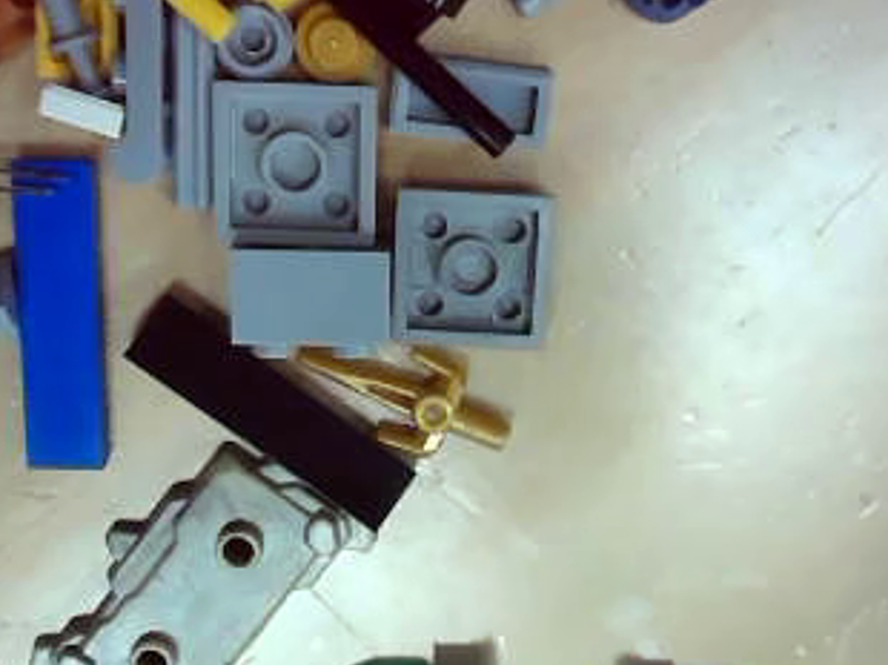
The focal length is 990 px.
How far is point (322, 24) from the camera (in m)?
0.148
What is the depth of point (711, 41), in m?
0.155
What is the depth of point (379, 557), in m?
0.179
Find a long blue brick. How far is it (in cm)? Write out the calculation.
Position in the image: (55, 187)
Endpoints: (54, 157), (67, 466)
Size in pixels = √((67 − 54)² + (466 − 157)²) = 309 px
Real size ≈ 5.0 cm
Distance from the camera = focal length × real size ÷ size in pixels = 990 × 5.0 ÷ 309 = 16.0 cm
